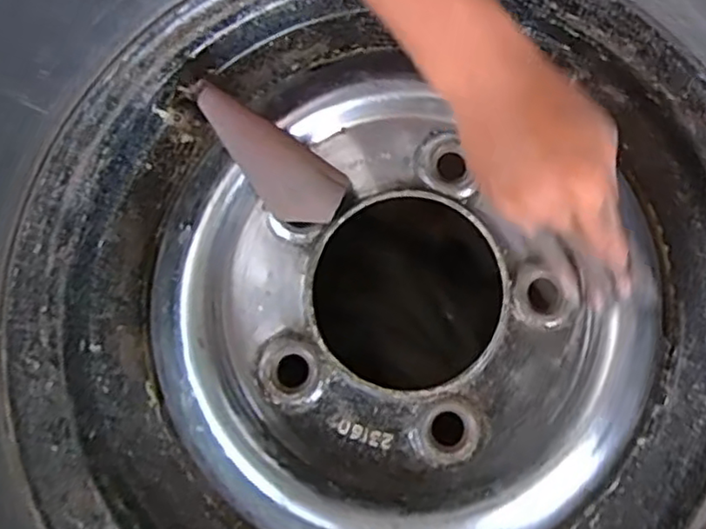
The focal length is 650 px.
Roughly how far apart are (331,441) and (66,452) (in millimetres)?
142

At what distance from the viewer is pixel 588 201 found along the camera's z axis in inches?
12.47

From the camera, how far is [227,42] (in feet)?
1.381

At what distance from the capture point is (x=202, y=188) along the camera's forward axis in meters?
0.411

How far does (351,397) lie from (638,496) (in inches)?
7.11

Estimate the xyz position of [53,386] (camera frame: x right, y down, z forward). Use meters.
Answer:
(-0.163, 0.063, 0.400)

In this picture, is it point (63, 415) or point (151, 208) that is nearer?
point (63, 415)

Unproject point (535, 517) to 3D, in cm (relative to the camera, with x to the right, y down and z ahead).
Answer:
(10.3, 13.5, 37.8)

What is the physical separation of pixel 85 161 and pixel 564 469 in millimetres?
332

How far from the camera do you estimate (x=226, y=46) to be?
424 mm

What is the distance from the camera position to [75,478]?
393 millimetres

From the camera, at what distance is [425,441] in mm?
394

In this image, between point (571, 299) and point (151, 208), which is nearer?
point (571, 299)

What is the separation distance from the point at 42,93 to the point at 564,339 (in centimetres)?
34.1

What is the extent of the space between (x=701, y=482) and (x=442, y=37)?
0.965 ft

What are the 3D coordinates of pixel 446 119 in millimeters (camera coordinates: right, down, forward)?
(61, -95, 405)

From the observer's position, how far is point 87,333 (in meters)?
0.431

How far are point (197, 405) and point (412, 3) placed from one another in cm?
25.1

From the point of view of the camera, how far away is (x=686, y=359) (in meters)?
0.405

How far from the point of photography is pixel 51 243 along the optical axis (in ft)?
1.333

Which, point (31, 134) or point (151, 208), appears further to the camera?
point (151, 208)
